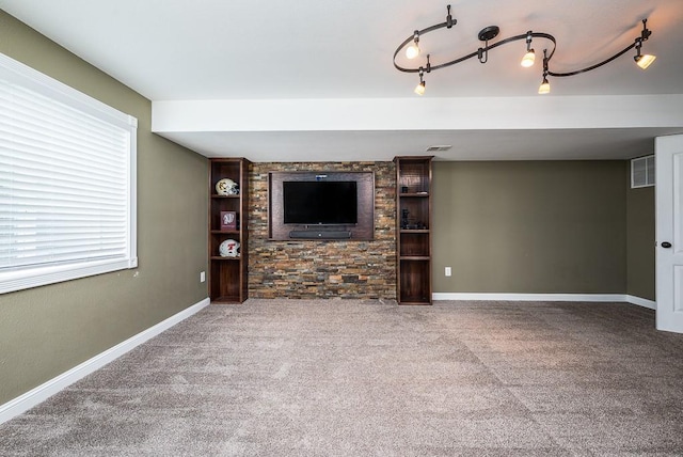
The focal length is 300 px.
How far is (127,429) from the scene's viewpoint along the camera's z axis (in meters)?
1.70

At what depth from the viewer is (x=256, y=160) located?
454cm

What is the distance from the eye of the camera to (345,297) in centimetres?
466

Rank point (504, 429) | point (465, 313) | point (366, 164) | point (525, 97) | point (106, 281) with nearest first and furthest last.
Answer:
1. point (504, 429)
2. point (106, 281)
3. point (525, 97)
4. point (465, 313)
5. point (366, 164)

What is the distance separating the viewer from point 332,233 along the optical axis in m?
4.61

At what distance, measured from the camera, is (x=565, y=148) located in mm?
3799

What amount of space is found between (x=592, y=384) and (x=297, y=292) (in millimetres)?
3536

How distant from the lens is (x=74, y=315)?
2.22m

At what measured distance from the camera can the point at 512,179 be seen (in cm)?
455

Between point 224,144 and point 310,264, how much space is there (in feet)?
6.86

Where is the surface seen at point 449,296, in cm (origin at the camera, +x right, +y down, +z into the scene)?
(163, 102, 456)

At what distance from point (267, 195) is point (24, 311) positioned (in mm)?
3062

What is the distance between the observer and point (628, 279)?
14.6 feet

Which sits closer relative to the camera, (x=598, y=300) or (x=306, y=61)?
(x=306, y=61)

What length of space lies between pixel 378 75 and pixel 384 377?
2.40 metres

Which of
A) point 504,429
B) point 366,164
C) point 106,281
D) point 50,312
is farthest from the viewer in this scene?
point 366,164

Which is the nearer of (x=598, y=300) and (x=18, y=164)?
(x=18, y=164)

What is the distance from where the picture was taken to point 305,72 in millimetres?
2492

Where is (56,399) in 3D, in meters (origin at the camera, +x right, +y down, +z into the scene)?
(-1.87, 1.12, 1.99)

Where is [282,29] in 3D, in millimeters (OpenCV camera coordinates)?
(-379, -1274, 1941)

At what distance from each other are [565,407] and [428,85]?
103 inches

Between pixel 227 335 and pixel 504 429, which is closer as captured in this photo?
pixel 504 429

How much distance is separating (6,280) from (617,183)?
6.65m
